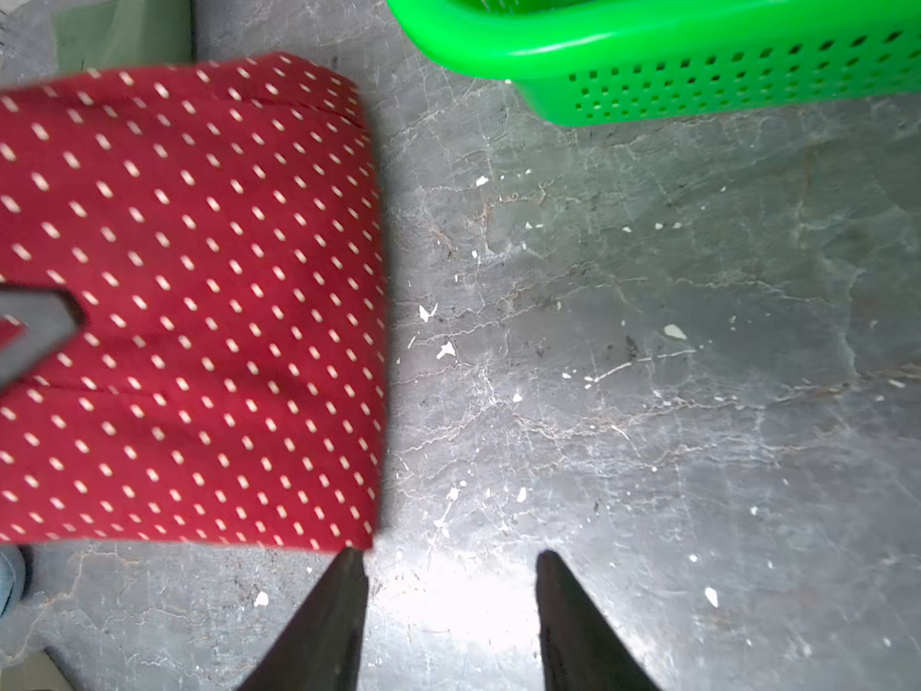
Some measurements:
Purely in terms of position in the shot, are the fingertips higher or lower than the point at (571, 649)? Higher
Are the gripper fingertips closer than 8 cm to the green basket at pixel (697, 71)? No
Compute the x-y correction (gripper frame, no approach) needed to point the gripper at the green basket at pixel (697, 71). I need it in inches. 3.2 right / 4.2 up
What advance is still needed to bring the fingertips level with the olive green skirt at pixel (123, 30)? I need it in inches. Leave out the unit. 11.6
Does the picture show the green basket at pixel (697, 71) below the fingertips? No
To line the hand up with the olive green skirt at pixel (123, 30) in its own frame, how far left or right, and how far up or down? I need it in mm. 251 left / 157 up
